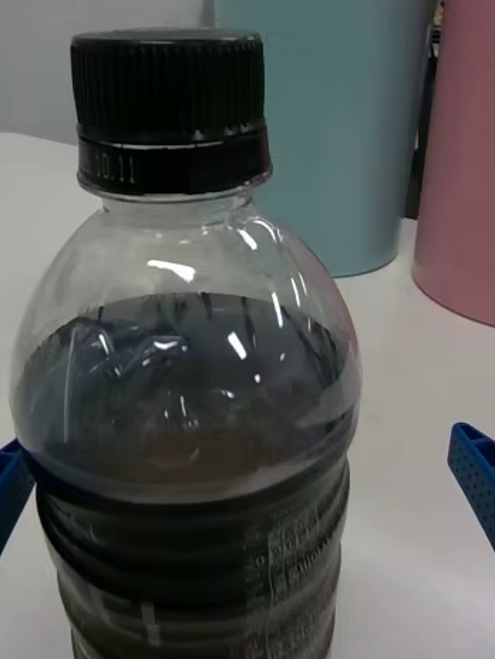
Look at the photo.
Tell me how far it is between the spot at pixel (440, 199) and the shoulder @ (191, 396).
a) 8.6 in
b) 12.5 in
b
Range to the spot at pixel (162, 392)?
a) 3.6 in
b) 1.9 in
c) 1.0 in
a
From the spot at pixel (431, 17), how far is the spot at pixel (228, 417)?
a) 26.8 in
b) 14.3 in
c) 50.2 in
b
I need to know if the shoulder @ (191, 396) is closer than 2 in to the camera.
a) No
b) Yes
a
